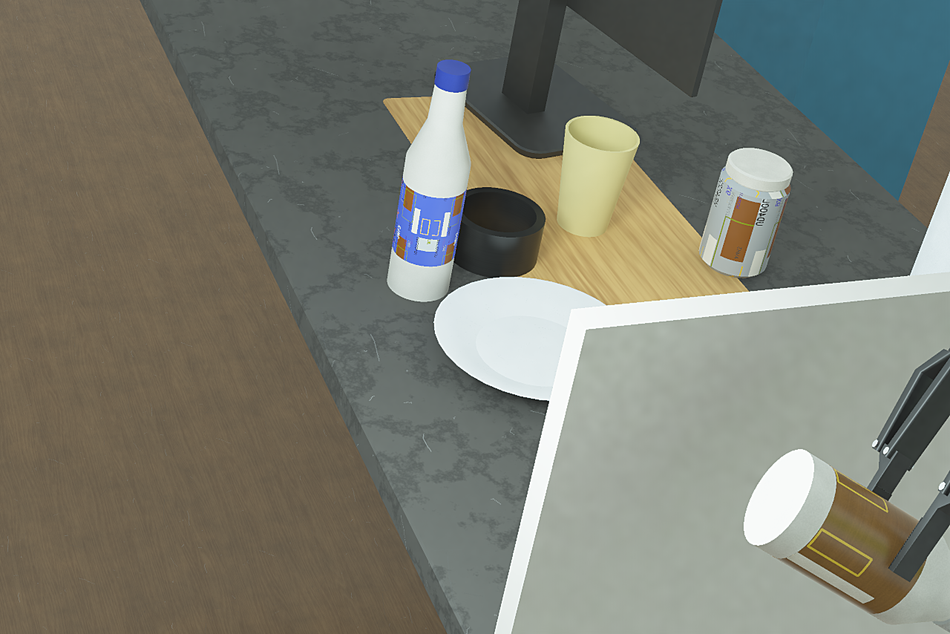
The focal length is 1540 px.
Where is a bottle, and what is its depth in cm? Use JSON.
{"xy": [433, 193], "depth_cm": 139.2}
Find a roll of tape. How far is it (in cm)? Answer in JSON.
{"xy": [499, 246], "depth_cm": 149.3}
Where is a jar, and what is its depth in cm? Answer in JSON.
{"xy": [746, 212], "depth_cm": 153.7}
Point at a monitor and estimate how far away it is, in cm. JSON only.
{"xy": [548, 106], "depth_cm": 181.9}
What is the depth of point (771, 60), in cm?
268.2
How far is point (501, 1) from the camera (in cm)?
207.8
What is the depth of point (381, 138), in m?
1.711
